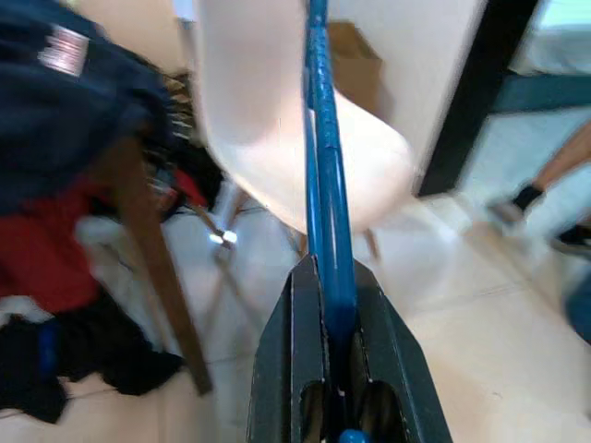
how far apart the spot at pixel (381, 357) and the spot at pixel (342, 402)
(Unit: m)
Answer: Approx. 0.013 meters.
Please identify which of the spot at pixel (342, 402) and the spot at pixel (125, 401) is nearest the camera.
Answer: The spot at pixel (342, 402).
Measure how far the spot at pixel (125, 401) and the spot at pixel (333, 170) are from each other. (Unit: m)
Answer: Approx. 0.978 meters.
How far is the spot at pixel (319, 292) away from the spot at pixel (287, 345), in m?
Answer: Approx. 0.016 meters.
What's the distance to the spot at pixel (287, 345) from the camera position, in m?
Answer: Approx. 0.069 meters.
distance from camera to the spot at pixel (319, 292), in m?
Answer: Approx. 0.081 meters.
